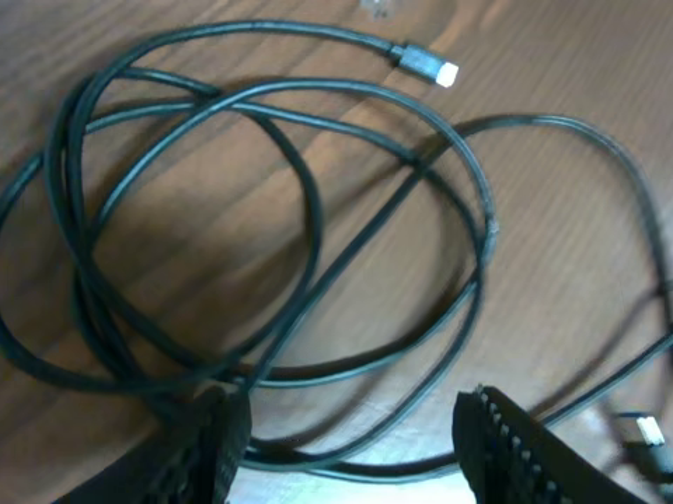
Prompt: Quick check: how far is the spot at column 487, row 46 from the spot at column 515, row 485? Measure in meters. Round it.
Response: about 0.21 meters

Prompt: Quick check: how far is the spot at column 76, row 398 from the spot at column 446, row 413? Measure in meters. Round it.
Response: about 0.13 meters

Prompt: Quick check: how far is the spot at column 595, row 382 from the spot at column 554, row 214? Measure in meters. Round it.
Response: about 0.08 meters

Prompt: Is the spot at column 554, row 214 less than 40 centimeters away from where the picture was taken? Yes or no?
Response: yes

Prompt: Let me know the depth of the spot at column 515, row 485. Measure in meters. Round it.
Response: about 0.07 meters

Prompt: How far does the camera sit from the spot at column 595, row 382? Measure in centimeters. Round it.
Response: about 19 centimeters

